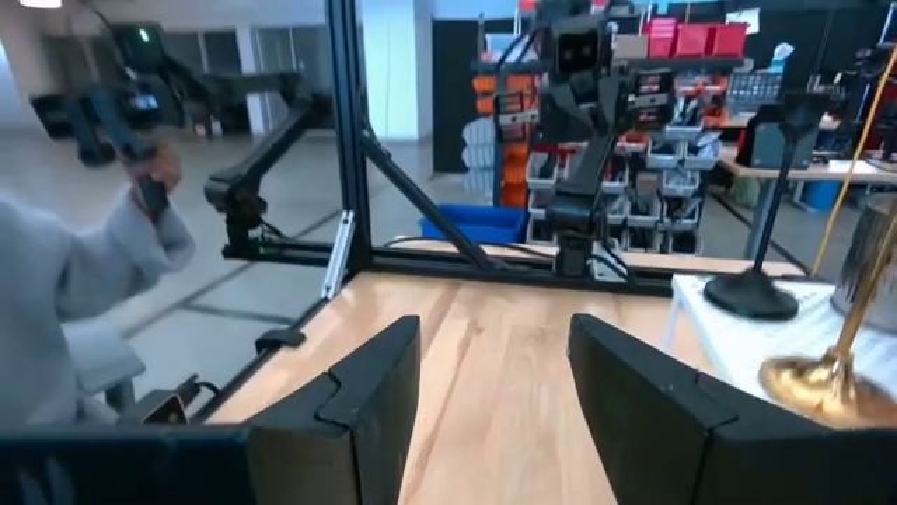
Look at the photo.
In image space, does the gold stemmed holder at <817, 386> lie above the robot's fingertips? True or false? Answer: False.
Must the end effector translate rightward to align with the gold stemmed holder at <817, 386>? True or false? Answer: true
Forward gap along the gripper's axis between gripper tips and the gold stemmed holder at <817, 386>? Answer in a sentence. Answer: In the gripper's forward direction, the gap from the tips to the gold stemmed holder at <817, 386> measures 11.9 centimetres.
